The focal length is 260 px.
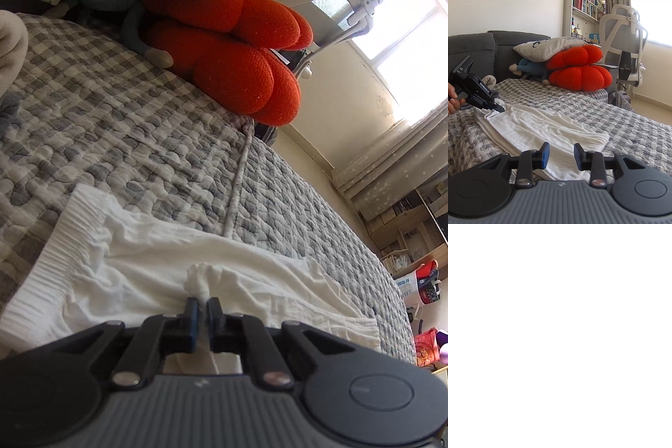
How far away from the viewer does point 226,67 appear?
1.209 ft

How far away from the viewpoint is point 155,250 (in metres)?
0.156

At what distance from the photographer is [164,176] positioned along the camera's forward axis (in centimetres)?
23.6

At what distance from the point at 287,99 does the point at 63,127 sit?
1.315 ft

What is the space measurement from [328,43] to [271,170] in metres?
0.960

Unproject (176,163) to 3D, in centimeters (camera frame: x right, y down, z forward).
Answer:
(-4.8, -6.3, 25.8)

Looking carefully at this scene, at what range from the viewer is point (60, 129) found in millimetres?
191

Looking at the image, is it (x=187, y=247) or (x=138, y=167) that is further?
(x=138, y=167)

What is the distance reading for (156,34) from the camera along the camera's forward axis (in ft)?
1.231

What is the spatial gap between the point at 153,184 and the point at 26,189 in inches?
4.33

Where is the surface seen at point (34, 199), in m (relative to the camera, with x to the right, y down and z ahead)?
(-0.131, -0.020, 0.143)

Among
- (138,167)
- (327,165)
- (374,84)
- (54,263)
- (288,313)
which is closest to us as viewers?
(54,263)

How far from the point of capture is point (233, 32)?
1.223ft

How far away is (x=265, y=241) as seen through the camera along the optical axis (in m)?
0.262

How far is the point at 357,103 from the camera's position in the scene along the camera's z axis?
1.922 metres

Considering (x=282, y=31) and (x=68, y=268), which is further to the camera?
(x=282, y=31)

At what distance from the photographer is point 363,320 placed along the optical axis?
0.261m

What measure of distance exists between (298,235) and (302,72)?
41.80 inches

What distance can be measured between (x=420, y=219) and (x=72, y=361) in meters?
2.918

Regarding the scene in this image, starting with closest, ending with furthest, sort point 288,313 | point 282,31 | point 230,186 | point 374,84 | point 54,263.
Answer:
point 54,263
point 288,313
point 230,186
point 282,31
point 374,84

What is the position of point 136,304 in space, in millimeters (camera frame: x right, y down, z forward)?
(-48, 44, 131)

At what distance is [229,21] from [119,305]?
1.489 ft

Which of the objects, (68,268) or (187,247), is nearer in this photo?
(68,268)
